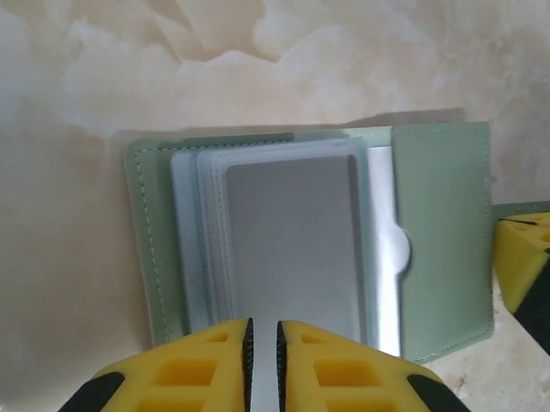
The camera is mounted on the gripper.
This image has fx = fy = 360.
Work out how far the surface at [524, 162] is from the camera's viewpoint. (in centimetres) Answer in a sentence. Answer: Relative to the camera, the surface at [524, 162] sits at a depth of 21.2 centimeters.
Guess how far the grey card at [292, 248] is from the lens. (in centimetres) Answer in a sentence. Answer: From the look of it, the grey card at [292, 248] is 12.1 centimeters from the camera.
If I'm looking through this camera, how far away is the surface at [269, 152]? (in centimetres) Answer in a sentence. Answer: The distance between the lens and the surface at [269, 152] is 11.5 centimeters.
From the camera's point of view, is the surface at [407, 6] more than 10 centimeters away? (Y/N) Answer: Y
